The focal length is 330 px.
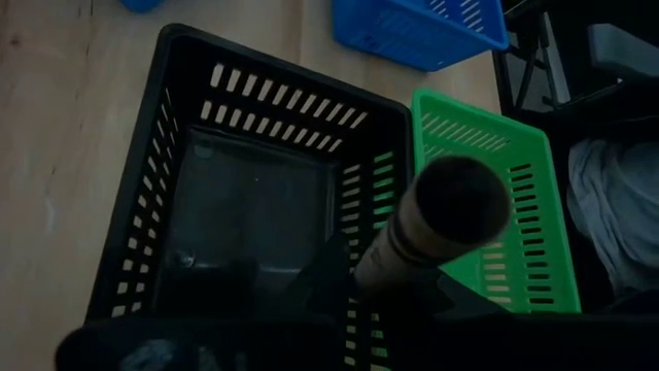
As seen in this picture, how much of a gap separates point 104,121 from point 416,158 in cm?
14.2

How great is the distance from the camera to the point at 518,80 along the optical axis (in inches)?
12.22

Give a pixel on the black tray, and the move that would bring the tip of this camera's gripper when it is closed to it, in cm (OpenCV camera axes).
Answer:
(247, 206), offset (-5.3, -1.0, 6.1)

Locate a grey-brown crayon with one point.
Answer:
[432, 223]

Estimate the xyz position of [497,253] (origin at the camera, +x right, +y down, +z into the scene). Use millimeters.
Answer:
(111, 43, 222)

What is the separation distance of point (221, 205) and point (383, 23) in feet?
0.46

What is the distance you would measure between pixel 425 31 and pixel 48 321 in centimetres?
23.5

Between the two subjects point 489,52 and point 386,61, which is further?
point 489,52

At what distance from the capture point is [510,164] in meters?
0.22

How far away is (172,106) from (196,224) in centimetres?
5.4

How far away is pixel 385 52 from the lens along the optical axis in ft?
0.76

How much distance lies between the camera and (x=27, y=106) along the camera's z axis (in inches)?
5.37

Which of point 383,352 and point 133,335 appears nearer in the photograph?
point 133,335

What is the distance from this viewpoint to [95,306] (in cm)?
9.3

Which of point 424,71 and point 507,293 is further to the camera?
point 424,71

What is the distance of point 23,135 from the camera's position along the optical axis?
13.4cm

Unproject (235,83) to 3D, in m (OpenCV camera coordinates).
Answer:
(-0.042, -0.046, 0.147)

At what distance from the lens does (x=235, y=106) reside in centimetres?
15.6

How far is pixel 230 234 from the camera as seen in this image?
0.536 ft
